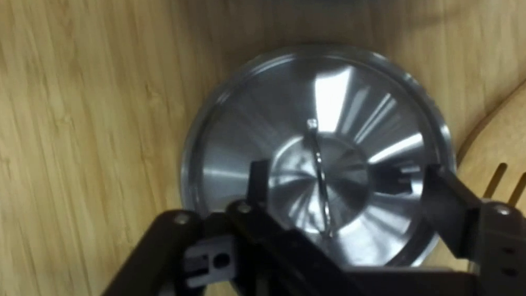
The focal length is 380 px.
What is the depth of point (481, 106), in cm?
17.1
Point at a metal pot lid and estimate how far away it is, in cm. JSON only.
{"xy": [320, 110], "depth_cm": 16.6}
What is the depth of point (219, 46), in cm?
16.7
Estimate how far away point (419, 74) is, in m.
0.17
